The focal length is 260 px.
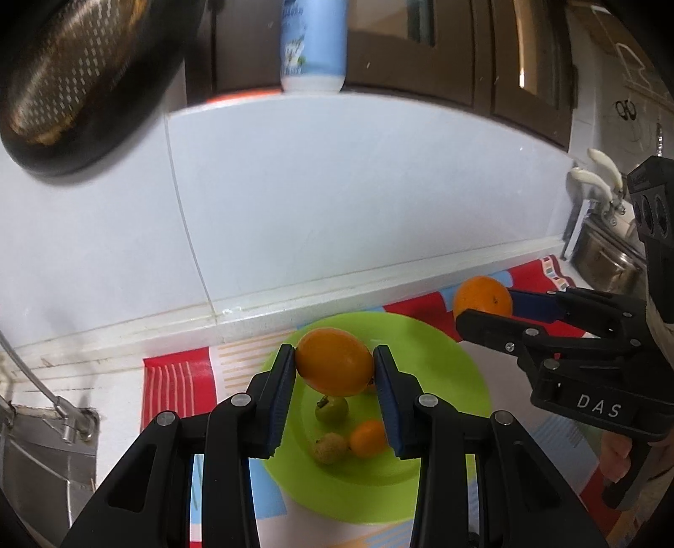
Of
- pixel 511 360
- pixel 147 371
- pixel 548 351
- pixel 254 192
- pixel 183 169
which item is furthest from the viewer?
pixel 511 360

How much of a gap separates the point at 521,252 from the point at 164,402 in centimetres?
55.7

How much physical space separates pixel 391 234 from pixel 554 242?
1.466 feet

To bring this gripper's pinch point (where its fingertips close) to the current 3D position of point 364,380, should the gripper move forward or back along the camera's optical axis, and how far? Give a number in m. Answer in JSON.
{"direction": "back", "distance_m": 0.025}

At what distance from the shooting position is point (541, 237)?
15.38 inches

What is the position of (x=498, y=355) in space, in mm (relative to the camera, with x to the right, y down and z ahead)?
(196, 83, 256)

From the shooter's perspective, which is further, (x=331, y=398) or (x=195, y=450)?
(x=331, y=398)

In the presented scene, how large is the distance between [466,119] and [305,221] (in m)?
0.208

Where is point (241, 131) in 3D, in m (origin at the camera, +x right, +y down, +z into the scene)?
(-0.071, -0.118, 0.164)

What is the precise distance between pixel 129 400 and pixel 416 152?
16.00 inches

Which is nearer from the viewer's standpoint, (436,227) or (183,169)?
(183,169)

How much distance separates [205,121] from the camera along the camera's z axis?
14.8 cm

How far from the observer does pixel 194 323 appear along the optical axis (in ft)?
0.797

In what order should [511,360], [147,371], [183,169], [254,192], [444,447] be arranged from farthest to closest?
[511,360] → [147,371] → [254,192] → [183,169] → [444,447]

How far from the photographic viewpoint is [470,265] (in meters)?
0.331

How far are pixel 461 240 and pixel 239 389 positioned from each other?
321 mm

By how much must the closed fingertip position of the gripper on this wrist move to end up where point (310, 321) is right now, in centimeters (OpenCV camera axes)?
(-2.5, 0.3, 15.1)

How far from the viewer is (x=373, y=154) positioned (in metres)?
0.210

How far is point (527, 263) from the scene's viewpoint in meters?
0.378

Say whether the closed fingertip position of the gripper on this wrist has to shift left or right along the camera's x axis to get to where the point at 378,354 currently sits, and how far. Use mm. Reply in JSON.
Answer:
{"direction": "right", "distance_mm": 20}

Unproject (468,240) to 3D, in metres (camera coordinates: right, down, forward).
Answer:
(0.185, -0.063, 0.319)

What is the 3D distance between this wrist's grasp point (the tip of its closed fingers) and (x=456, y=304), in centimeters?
7.8

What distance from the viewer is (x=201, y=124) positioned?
14.9 cm

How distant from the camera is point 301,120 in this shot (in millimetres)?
174

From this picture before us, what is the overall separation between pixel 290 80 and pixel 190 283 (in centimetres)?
20.8

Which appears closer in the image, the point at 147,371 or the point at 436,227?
the point at 147,371

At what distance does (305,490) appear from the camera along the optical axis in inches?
5.68
